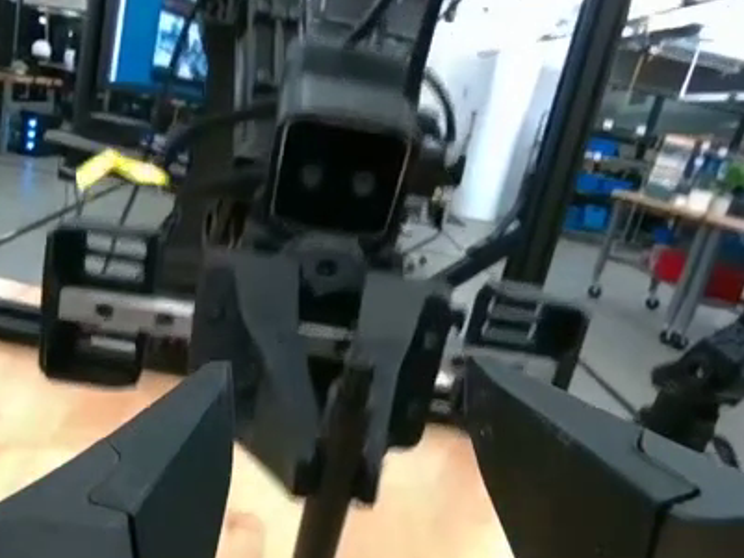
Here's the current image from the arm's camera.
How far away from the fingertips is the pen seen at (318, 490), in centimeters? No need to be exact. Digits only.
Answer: 3
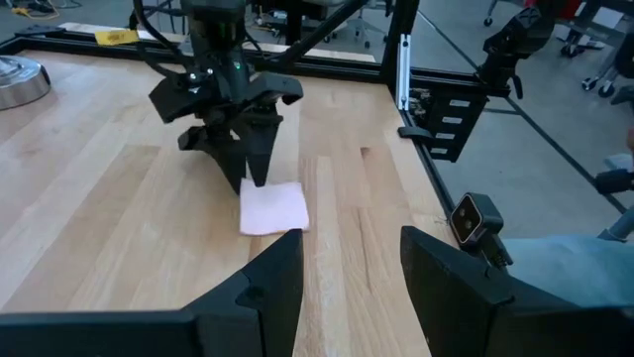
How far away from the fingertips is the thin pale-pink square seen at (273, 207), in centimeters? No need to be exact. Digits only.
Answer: 27
